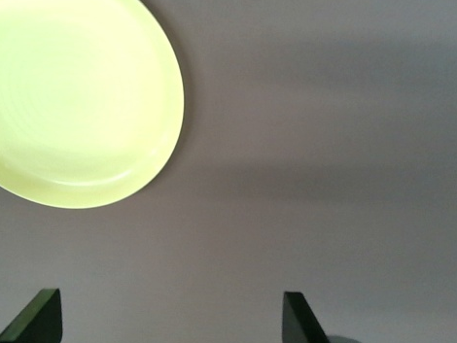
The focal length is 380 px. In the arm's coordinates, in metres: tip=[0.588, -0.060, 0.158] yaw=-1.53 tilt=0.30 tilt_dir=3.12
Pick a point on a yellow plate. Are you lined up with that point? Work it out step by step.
Yellow plate: at (54, 75)
Spot straight below the gripper: (188, 158)
Error right in the picture ≈ -0.098 m
Error up in the picture ≈ 0.070 m
Picture right, in the arm's axes = (cos(yaw), sin(yaw)) = (cos(-1.53), sin(-1.53)) = (0.041, -0.999)
Picture up, in the arm's axes = (-sin(yaw), cos(yaw)) = (0.999, 0.041)
Move = error right × picture right + error up × picture up = -0.098 × (0.041, -0.999) + 0.070 × (0.999, 0.041) = (0.066, 0.101) m
Goal = tip + move = (0.588, -0.060) + (0.066, 0.101) = (0.654, 0.041) m
Length of the move = √(0.066² + 0.101²) = 0.121 m
Lined up (within 0.02 m)? 0.121 ≥ 0.02, so no
